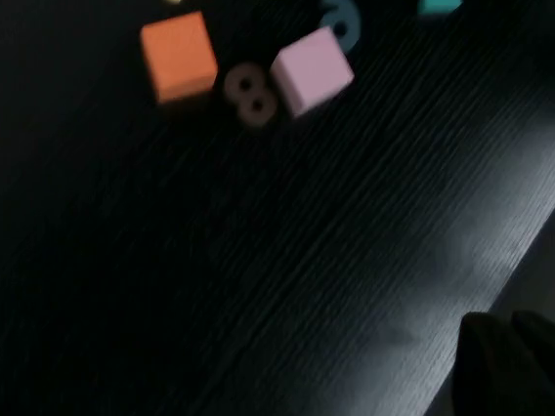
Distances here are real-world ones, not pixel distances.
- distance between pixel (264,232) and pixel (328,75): 10.4 centimetres.
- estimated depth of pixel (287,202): 36.8 centimetres.
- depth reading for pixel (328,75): 36.2 centimetres.
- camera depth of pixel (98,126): 35.5 centimetres.
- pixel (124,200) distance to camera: 35.0 centimetres.
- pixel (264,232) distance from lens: 36.3 centimetres.
